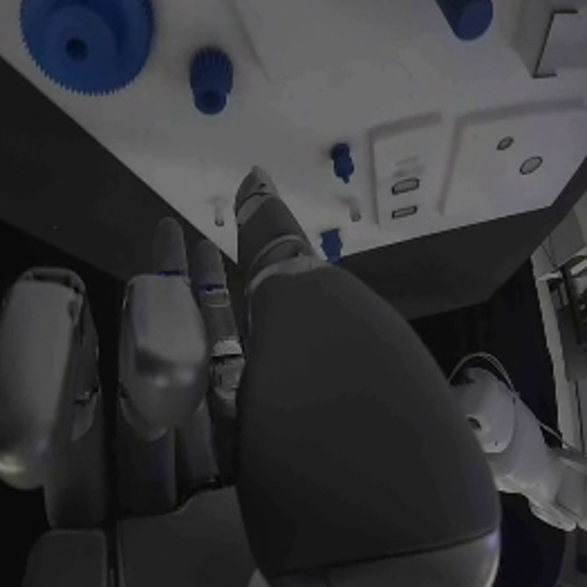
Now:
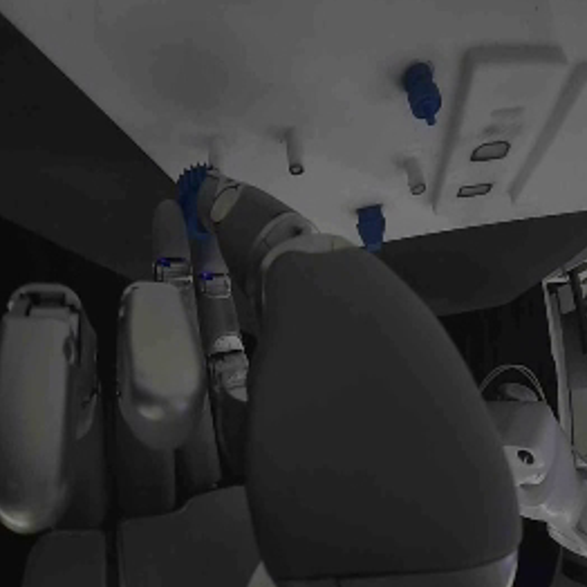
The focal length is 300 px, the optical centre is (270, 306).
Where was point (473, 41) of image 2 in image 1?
[372, 125]
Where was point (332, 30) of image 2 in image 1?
[281, 136]
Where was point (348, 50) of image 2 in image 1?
[292, 144]
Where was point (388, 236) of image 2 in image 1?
[346, 251]
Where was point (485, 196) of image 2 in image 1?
[415, 214]
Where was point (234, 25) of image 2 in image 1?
[225, 139]
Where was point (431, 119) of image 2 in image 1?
[346, 179]
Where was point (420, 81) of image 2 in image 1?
[340, 155]
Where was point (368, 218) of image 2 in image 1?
[329, 239]
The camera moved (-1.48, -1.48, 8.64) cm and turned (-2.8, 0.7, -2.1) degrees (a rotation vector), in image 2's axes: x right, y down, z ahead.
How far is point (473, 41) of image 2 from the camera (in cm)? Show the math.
Match in image 1: (372, 125)
Lens distortion: too large to triangulate
Depth ≈ 8.8 cm
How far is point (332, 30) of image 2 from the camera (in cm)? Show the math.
Match in image 1: (281, 136)
Lens distortion: too large to triangulate
Depth ≈ 9.3 cm
